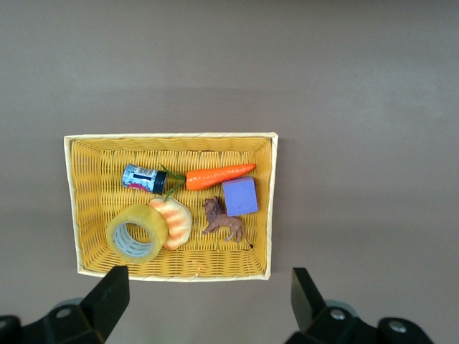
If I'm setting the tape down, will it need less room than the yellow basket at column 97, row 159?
yes
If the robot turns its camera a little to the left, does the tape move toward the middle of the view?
yes
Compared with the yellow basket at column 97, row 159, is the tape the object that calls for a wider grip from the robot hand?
no
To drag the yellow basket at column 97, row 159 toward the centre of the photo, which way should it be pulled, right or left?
right
